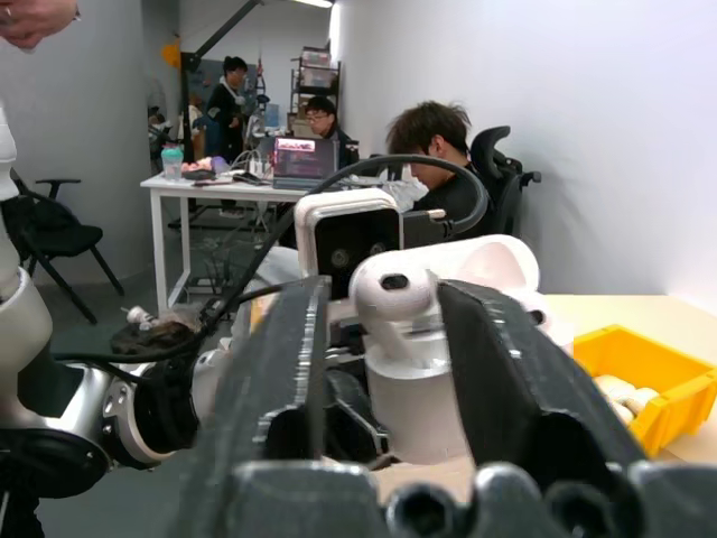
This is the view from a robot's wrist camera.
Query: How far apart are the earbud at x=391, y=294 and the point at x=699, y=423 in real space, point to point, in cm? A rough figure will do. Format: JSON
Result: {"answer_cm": 49}
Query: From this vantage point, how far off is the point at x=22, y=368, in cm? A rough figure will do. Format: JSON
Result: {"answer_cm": 26}
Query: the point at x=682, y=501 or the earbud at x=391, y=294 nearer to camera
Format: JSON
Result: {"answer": "point at x=682, y=501"}
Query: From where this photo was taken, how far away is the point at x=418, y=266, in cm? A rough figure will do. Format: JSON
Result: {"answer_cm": 12}
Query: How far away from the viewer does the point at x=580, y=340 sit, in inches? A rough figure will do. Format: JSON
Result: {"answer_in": 19}
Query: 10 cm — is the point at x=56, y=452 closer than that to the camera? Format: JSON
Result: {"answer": false}
